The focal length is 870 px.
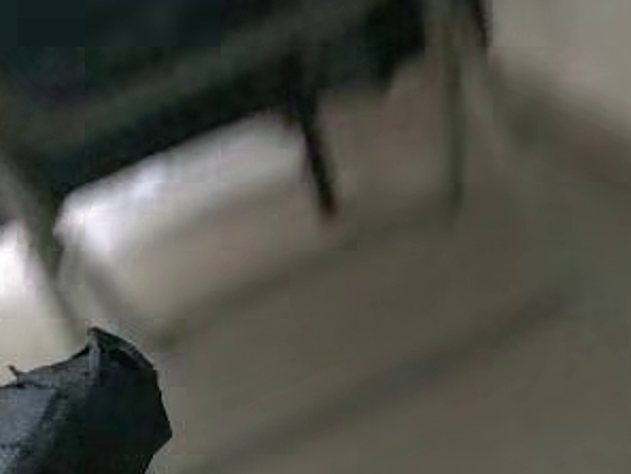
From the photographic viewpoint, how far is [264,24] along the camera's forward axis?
0.87 m

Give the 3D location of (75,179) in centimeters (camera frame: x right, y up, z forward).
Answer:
(-25.5, 6.0, 93.3)

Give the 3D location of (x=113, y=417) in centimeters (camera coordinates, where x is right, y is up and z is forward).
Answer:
(-2.1, -1.9, 9.1)

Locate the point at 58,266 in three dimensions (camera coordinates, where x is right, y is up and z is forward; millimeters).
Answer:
(-274, -33, 930)

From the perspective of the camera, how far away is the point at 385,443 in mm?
868

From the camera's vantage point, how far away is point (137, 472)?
0.10 metres

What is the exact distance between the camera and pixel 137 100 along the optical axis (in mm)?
875

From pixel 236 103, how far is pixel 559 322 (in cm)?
42.2

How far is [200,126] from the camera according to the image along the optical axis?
37.18 inches

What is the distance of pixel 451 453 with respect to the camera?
0.84 m

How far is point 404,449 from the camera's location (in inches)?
33.64

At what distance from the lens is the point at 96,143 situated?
0.92m

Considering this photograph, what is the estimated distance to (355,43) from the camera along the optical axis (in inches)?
36.74
